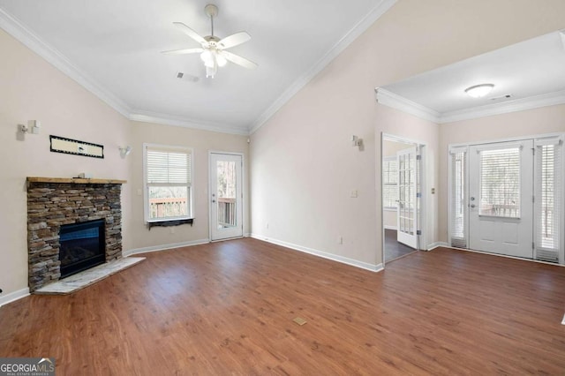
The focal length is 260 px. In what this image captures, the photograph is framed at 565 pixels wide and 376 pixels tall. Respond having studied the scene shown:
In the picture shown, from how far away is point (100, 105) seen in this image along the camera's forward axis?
4.43 m

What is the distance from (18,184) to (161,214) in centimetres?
272

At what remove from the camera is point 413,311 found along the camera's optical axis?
109 inches

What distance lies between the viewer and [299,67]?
15.7ft

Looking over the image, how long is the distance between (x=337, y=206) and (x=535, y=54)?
10.2 ft

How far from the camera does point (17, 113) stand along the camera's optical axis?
121 inches

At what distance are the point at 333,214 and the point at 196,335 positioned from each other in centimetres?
298

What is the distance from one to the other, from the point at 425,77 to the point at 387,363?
347 centimetres

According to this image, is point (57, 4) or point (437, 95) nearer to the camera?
point (57, 4)

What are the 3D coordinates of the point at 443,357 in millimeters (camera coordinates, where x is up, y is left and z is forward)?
(-1315, -1253, 2020)

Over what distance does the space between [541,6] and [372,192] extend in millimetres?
2618

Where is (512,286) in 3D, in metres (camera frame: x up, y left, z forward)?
(-1.29, -3.00, 3.39)

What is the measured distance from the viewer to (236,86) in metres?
4.99

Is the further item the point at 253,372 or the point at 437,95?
the point at 437,95

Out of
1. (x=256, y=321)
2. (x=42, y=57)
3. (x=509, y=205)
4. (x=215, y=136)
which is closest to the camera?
(x=256, y=321)

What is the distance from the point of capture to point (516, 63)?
10.5ft

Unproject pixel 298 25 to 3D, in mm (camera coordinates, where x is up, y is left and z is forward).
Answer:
(2371, -238, 3781)

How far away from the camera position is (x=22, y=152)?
314 centimetres

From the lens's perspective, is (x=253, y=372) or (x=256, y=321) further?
(x=256, y=321)

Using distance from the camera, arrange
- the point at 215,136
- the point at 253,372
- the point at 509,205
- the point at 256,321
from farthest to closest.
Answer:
the point at 215,136 → the point at 509,205 → the point at 256,321 → the point at 253,372

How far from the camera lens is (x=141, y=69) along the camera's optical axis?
13.6ft

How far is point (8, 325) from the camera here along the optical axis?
8.20 feet

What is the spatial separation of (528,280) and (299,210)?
143 inches
